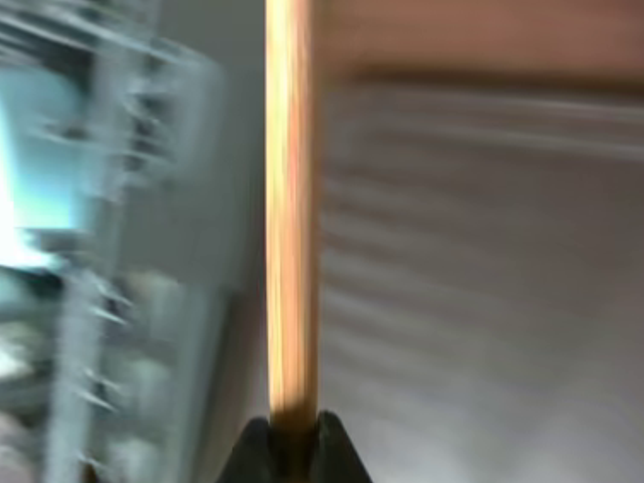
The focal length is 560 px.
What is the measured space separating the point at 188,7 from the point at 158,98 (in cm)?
3.8

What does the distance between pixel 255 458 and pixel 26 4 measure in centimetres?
31.4

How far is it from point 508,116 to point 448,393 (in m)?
0.120

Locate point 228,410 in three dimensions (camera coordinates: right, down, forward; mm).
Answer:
(-50, 90, 290)

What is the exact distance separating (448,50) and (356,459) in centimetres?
21.5

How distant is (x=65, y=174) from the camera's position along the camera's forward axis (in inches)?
10.73

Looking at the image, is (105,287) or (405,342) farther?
(405,342)

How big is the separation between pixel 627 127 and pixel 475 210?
0.205ft

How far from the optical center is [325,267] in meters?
0.278

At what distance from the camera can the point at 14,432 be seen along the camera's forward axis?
32.2 cm

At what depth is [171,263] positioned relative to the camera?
0.786 feet

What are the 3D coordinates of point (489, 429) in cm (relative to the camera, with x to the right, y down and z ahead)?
(7.0, 7.9, 23.4)

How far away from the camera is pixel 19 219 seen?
26.8 centimetres

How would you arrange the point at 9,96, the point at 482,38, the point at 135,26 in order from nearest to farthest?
the point at 135,26 → the point at 482,38 → the point at 9,96

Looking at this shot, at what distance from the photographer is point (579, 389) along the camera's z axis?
0.218 meters

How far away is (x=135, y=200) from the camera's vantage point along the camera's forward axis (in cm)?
22.6

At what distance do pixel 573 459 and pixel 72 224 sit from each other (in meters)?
0.253

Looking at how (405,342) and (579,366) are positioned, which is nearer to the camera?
(579,366)

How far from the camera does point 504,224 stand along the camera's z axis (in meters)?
0.235

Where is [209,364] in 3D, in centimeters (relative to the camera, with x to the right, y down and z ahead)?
(-5.6, 6.1, 27.0)

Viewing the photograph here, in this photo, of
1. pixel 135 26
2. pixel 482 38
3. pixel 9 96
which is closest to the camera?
pixel 135 26

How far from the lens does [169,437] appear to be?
0.851 ft

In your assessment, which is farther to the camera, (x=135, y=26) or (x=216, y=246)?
(x=216, y=246)
